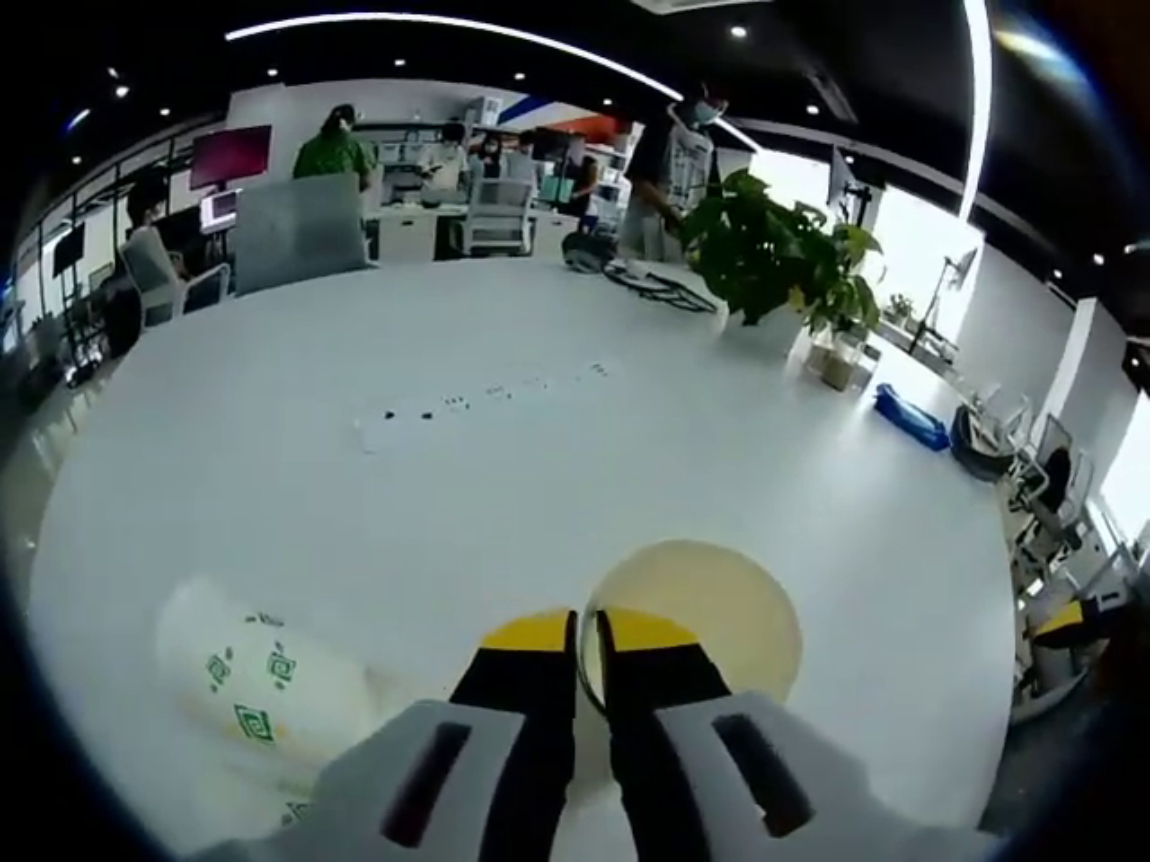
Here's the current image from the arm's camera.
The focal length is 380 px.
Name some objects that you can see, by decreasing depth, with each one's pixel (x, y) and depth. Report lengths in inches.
- computer monitor: [554, 189], 128.4 in
- green potted plant: [899, 307], 108.9 in
- gray office chair: [496, 219], 94.4 in
- computer monitor: [841, 202], 54.4 in
- black cable: [653, 286], 33.6 in
- green potted plant: [840, 318], 20.3 in
- green potted plant: [762, 257], 19.0 in

